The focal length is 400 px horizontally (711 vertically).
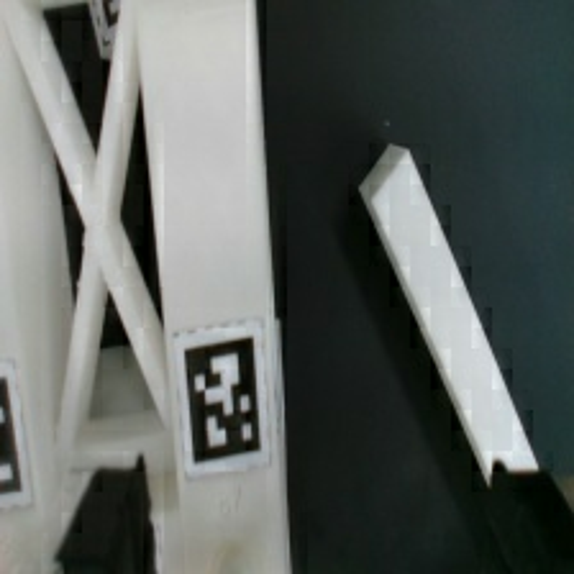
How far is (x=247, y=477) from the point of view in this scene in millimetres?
122

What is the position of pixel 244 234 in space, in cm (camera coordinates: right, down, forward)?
(-1.3, -0.8, 11.2)

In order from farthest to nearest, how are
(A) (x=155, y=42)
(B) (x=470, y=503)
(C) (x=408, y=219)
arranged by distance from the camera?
1. (B) (x=470, y=503)
2. (C) (x=408, y=219)
3. (A) (x=155, y=42)

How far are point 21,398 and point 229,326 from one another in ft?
0.203

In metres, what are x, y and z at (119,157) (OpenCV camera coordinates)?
(-0.052, -0.021, 0.123)

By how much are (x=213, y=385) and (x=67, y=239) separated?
133 mm

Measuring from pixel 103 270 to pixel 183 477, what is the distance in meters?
0.043

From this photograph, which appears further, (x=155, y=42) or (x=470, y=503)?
(x=470, y=503)

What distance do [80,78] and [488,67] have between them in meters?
0.203

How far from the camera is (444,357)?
0.635 ft

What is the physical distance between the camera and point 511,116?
0.687 feet

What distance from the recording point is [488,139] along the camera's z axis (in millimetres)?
211

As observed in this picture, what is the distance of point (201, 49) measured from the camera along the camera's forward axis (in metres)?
0.106

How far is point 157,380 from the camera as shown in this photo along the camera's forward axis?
0.126 m

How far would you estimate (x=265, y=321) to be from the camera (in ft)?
0.380

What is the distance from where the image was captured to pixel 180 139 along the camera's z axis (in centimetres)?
10.9

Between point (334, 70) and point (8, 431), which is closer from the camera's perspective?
point (8, 431)

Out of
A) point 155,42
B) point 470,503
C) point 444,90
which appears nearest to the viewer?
point 155,42

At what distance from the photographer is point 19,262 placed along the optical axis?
117 millimetres

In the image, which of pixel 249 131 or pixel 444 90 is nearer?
pixel 249 131

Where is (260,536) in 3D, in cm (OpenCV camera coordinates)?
(-0.9, 4.4, 12.4)

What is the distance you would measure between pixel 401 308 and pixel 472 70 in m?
0.077
